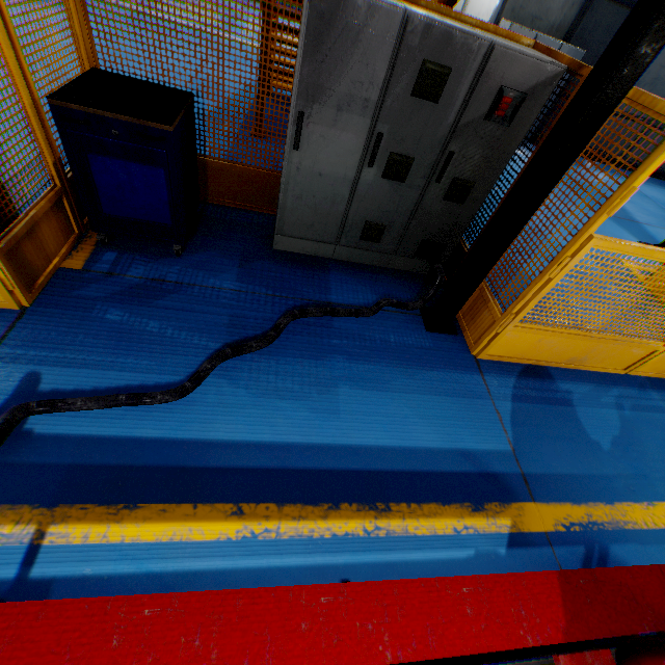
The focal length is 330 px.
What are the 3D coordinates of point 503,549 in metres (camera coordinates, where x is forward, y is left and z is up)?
(2.31, -1.19, -1.50)

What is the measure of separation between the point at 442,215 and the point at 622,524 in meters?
3.15

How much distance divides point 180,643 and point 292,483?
1071 mm

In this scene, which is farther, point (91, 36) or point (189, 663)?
point (91, 36)

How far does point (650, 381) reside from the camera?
12.9 ft

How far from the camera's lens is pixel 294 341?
3027 mm

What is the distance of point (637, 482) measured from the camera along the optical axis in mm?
2951

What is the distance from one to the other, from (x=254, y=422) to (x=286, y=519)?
0.69 meters

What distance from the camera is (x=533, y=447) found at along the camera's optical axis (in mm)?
2922

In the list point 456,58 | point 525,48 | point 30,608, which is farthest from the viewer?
point 525,48

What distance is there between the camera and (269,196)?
4.10 m

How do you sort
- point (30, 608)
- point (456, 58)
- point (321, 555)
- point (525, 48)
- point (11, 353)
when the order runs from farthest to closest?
1. point (525, 48)
2. point (456, 58)
3. point (11, 353)
4. point (321, 555)
5. point (30, 608)

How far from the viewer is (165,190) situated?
2842mm

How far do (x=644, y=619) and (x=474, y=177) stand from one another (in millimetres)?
3372

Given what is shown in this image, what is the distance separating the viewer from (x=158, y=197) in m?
2.89

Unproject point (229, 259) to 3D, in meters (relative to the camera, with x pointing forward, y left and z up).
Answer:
(3.51, 1.09, 0.77)

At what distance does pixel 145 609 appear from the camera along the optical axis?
4.12 feet

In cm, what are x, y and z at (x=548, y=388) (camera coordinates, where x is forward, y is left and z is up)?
(344, -223, -58)

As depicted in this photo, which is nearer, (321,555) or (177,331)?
(321,555)

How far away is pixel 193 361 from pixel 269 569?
5.08ft

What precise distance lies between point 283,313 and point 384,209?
60.1 inches

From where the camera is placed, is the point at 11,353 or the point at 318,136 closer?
the point at 11,353

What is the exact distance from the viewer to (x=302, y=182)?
321cm
